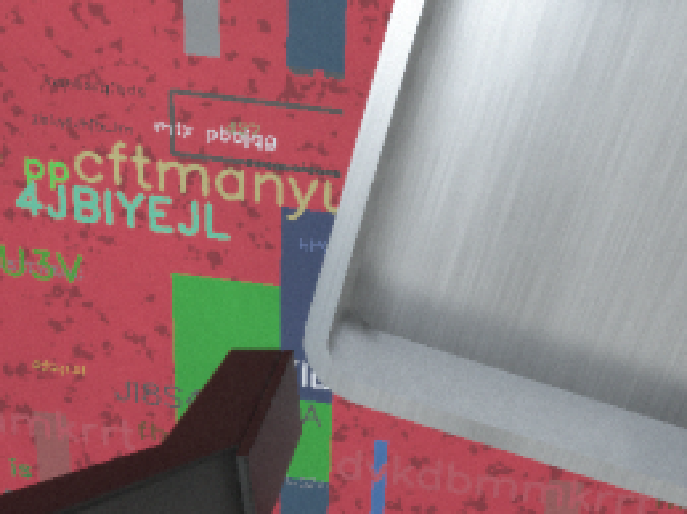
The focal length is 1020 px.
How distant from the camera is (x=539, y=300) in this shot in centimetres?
33.5

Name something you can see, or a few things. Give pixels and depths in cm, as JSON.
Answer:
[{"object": "tray", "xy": [667, 94], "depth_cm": 29.5}]

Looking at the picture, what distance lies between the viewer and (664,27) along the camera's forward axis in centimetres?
28.7

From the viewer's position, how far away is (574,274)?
0.327 metres

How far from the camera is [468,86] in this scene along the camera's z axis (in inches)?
12.17
